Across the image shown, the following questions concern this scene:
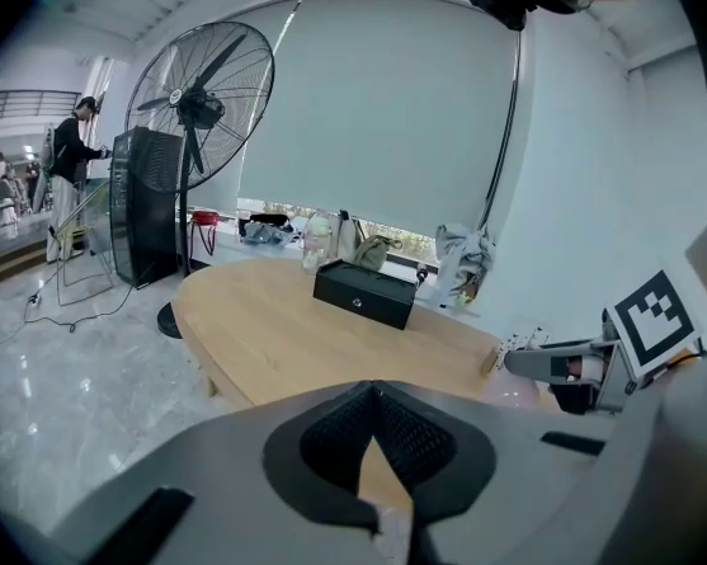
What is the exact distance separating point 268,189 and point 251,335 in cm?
125.8

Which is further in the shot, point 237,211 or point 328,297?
point 237,211

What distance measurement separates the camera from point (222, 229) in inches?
49.32

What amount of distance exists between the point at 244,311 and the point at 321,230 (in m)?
0.329

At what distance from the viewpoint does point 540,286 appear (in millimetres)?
860

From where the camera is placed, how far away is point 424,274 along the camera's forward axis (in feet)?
3.506

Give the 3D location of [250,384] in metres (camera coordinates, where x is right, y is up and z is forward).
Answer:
(-0.143, -0.137, 0.229)

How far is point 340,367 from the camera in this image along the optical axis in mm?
292

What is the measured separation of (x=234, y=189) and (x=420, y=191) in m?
1.344

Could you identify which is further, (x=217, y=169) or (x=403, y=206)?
(x=403, y=206)

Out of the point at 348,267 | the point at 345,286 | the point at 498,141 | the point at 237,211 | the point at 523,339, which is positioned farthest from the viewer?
the point at 237,211

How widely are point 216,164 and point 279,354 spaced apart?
2.450 feet

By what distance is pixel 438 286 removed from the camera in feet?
3.034

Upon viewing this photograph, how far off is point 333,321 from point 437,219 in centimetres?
103.6

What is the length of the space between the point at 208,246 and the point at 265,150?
2.628 ft

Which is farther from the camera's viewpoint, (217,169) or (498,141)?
(498,141)

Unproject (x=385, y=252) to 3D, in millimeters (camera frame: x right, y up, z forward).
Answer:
(174, 170, 1043)

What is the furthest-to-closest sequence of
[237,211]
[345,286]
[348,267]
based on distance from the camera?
[237,211]
[348,267]
[345,286]

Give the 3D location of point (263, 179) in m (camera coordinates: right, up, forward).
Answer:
(-0.641, 0.723, 1.218)

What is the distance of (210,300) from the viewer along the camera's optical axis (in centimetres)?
38.0

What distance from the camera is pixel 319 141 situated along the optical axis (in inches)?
42.28

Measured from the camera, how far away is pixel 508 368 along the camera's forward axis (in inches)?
6.43

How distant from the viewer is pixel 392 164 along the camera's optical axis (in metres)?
1.051
